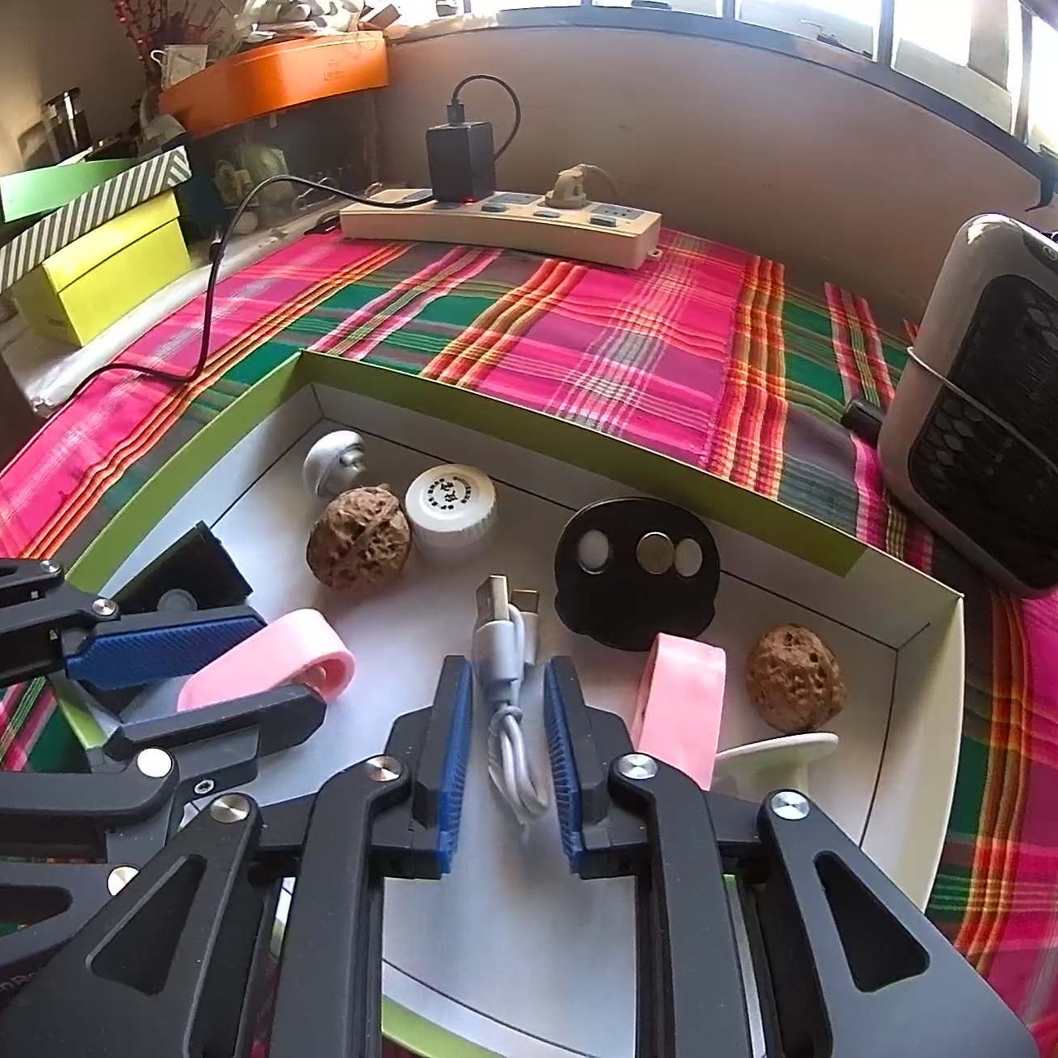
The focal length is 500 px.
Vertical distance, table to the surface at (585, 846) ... 4.6 centimeters
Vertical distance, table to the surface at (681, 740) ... 2.4 centimeters
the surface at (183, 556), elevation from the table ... 2.7 centimeters
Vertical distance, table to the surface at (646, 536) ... 2.5 centimeters
